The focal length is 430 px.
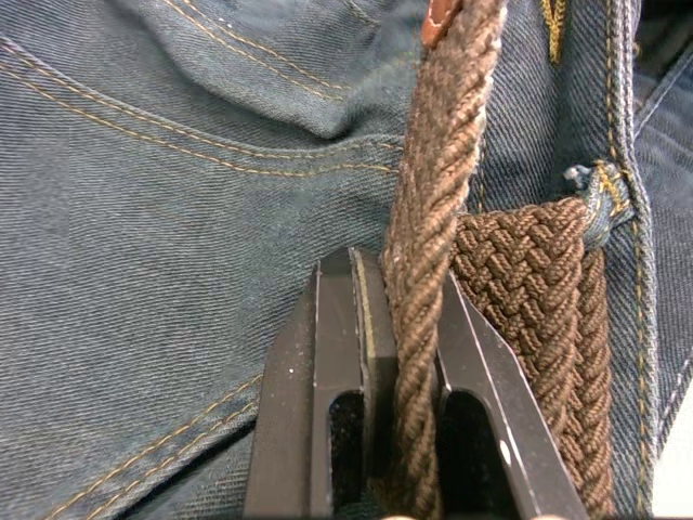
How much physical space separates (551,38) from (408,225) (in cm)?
7.0

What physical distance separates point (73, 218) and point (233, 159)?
46 millimetres

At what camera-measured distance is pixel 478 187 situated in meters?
0.098

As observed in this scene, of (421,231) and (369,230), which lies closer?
(421,231)

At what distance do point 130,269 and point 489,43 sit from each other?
96mm

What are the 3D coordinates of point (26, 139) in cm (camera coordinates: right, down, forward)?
(-9.3, -3.5, 12.2)

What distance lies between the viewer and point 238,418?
0.087 metres

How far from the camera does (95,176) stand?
0.120m

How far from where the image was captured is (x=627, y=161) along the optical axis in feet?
0.292

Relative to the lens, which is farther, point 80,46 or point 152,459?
point 80,46

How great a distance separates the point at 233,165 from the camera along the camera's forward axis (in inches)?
4.79

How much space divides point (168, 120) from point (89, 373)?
74 millimetres

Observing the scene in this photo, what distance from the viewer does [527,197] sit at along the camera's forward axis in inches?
3.88

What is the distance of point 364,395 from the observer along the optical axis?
56 mm

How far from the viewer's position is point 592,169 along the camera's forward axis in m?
0.091

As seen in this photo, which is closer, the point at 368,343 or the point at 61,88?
the point at 368,343

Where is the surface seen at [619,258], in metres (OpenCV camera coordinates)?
(0.059, 0.000, 0.091)

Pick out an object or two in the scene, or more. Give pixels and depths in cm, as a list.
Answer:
- braided belt (434, 249): 6.1 cm
